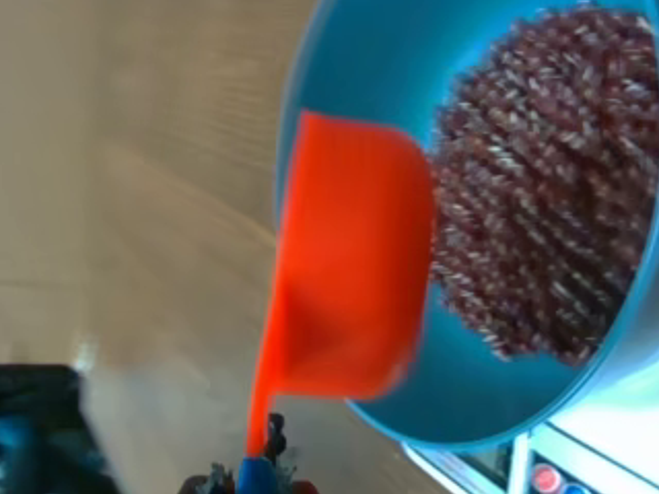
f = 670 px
What's the as-the-crow-flies distance from the spot at pixel (143,202) to the spot at pixel (134,151)?
[A] 0.145 metres
[B] 0.072 metres
=> B
What depth does the camera see the spot at pixel (52,328) at?
[A] 0.966 metres
[B] 1.553 metres
=> A
what is the distance from camera to the spot at pixel (134,151) minus the distance to the spot at pixel (379,71)
[A] 0.343 metres
[B] 0.225 metres
[C] 0.148 metres
[D] 0.523 metres
=> D
